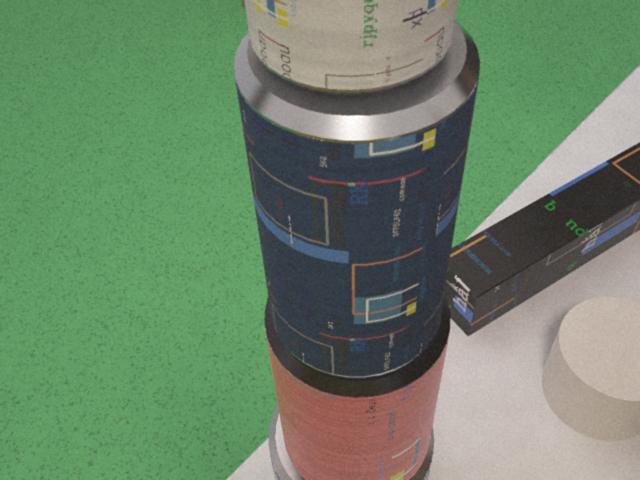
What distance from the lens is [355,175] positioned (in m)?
0.184

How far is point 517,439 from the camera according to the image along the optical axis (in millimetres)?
402

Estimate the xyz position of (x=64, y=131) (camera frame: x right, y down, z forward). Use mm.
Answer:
(-592, -251, 1686)

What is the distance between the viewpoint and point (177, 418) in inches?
47.52

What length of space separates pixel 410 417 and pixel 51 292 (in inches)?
48.15

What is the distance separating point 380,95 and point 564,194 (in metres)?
0.316

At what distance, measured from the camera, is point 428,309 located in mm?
247

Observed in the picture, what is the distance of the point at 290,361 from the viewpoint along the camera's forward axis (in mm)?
274

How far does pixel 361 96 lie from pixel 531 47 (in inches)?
70.43

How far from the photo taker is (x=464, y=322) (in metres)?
0.440

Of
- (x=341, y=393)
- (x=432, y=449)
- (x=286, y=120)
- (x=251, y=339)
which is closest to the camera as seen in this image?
(x=286, y=120)

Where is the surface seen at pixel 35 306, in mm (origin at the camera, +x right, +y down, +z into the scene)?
(-534, 125, 1366)

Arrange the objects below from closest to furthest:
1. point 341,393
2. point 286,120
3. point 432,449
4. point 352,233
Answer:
point 286,120, point 352,233, point 341,393, point 432,449

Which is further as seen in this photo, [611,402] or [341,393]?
[611,402]

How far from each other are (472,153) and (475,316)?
3.963 feet

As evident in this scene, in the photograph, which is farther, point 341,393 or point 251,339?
point 251,339

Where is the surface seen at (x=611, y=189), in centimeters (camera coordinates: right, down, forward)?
(18.6, -3.2, 46.4)

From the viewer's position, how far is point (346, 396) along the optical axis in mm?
267

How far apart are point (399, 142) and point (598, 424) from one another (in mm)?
276

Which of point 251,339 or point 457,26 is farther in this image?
point 251,339

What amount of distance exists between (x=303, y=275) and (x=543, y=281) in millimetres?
274

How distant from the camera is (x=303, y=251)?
0.214 meters

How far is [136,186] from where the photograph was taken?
156.1 centimetres
